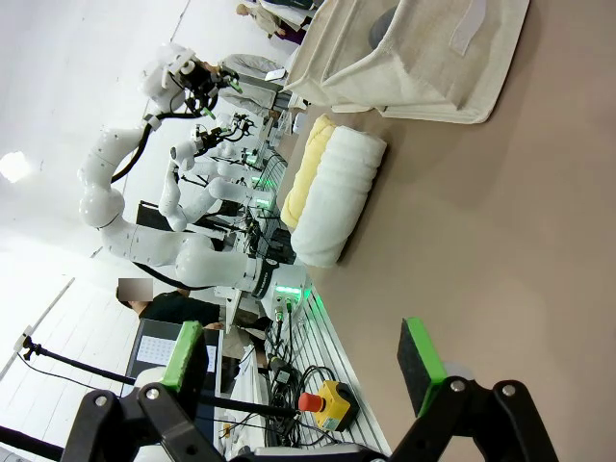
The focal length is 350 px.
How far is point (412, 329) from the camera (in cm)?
13.4
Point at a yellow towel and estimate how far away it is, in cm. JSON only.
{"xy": [287, 216], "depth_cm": 67.2}
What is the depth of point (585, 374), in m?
0.152
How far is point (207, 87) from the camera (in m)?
0.822
